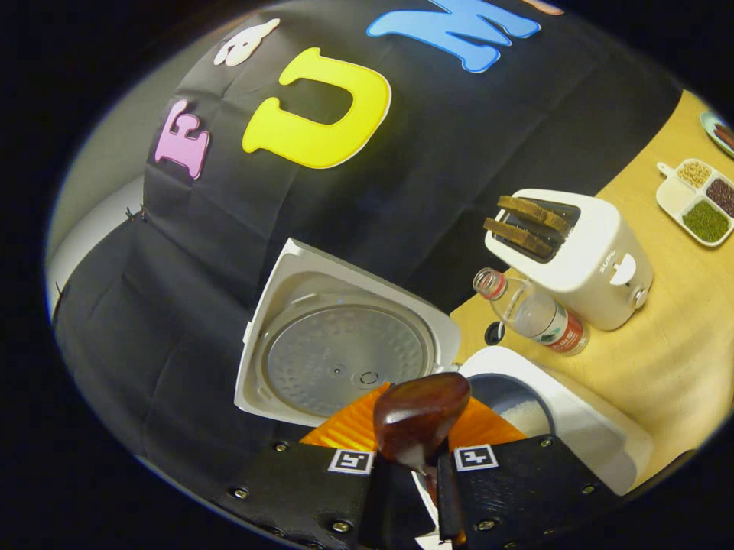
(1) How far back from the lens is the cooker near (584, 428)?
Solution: 89mm
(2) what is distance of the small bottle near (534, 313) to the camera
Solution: 213mm
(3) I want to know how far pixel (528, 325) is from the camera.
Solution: 222mm
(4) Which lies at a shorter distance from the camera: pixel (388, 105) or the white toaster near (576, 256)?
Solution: The white toaster near (576, 256)
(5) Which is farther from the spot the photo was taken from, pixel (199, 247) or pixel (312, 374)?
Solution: Pixel (199, 247)
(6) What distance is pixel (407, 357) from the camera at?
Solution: 256mm
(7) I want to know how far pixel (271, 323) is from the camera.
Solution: 210mm
